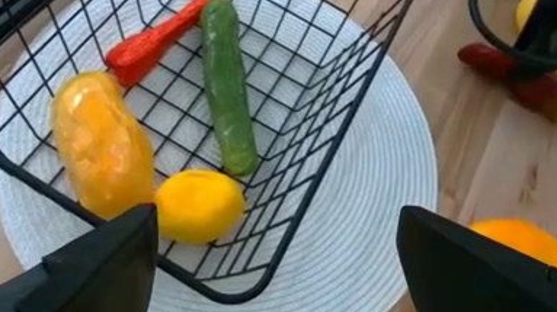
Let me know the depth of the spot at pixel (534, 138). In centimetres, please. 48.9
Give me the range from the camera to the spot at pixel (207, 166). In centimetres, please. 38.3
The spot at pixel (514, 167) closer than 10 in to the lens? no
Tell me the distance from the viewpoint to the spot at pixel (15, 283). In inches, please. 2.6
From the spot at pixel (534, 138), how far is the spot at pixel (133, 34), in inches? 16.0
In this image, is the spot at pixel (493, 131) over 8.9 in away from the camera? yes
